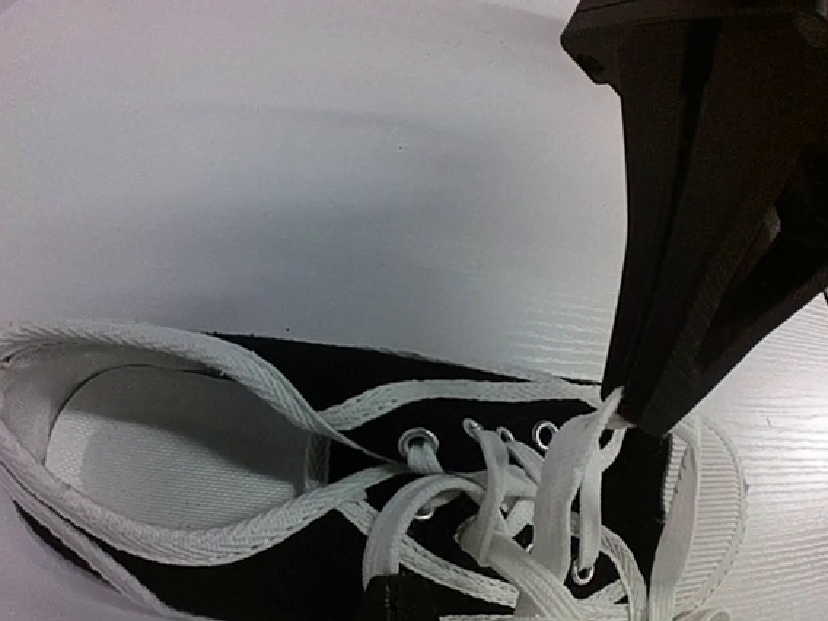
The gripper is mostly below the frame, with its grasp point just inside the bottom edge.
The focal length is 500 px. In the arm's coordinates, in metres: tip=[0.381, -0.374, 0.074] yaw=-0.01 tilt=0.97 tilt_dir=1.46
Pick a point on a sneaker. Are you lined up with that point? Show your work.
Sneaker: at (235, 480)
Where the gripper would land if lowered vertically: (370, 600)
Offset right in the picture ~ -0.041 m
Offset up in the picture ~ 0.031 m
Picture right, in the arm's axes = (cos(yaw), sin(yaw)) = (cos(-0.01), sin(-0.01)) = (1.000, -0.010)
Picture up, in the arm's axes = (-sin(yaw), cos(yaw)) = (0.010, 1.000)
Move = offset right * picture right + offset up * picture up = -0.041 * (1.000, -0.010) + 0.031 * (0.010, 1.000) = (-0.041, 0.031) m
Target = tip + move = (0.381, -0.374) + (-0.041, 0.031) = (0.340, -0.343) m
Length of the move = sqrt((-0.041)**2 + 0.031**2) = 0.051 m
Lined up (within 0.02 m)? 0.051 >= 0.02, so no
